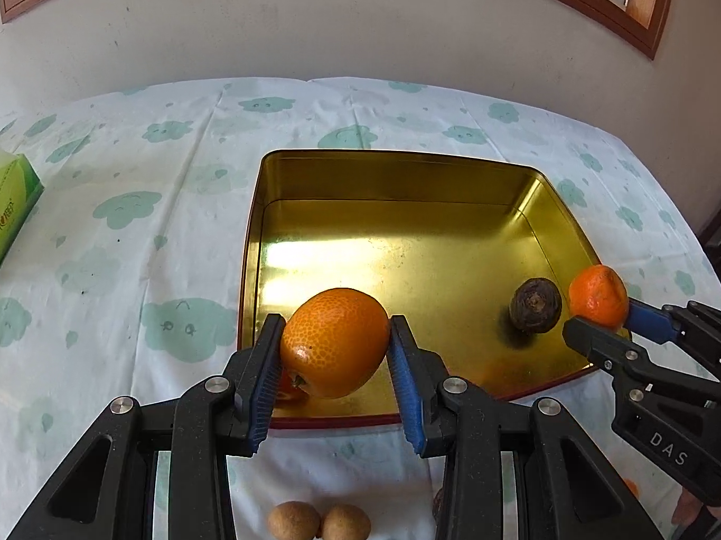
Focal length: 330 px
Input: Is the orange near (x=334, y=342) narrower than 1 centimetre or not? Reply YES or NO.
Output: NO
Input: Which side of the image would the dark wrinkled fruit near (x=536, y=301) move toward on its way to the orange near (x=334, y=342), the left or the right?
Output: left
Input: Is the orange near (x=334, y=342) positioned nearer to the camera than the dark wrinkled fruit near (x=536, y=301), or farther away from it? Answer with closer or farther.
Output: closer
